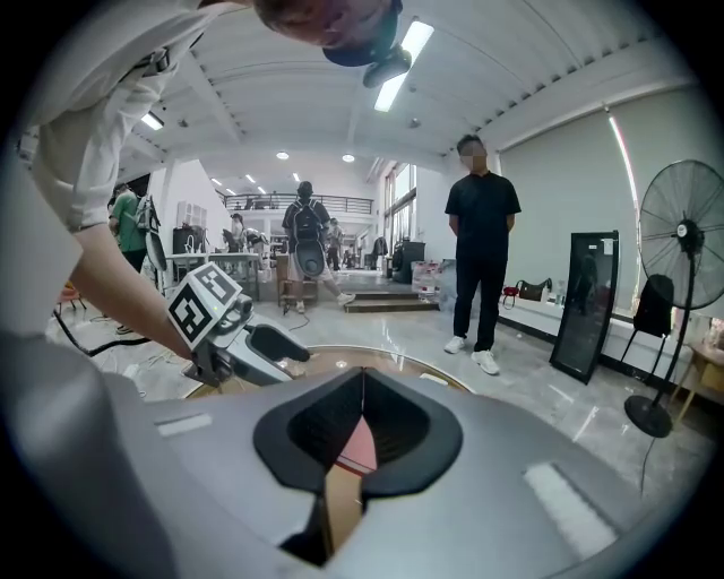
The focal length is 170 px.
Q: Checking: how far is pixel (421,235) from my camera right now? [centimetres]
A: 381.4
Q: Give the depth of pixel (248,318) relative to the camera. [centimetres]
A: 22.5
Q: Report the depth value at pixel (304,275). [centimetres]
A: 203.2
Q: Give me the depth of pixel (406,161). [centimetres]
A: 264.3
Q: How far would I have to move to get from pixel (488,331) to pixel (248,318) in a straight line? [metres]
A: 1.399
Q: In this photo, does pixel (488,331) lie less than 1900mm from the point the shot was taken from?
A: Yes.
